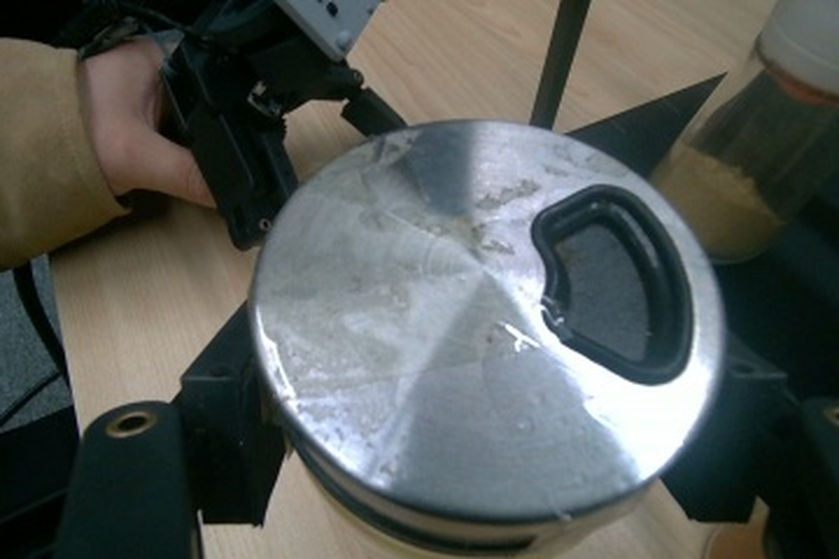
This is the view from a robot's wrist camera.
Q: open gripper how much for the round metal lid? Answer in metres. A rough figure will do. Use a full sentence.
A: A grasp on the round metal lid requires a jaw opening of about 0.07 m.
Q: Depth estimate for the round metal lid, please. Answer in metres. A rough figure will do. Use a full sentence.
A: From the viewpoint of this photo, the round metal lid is 0.06 m away.
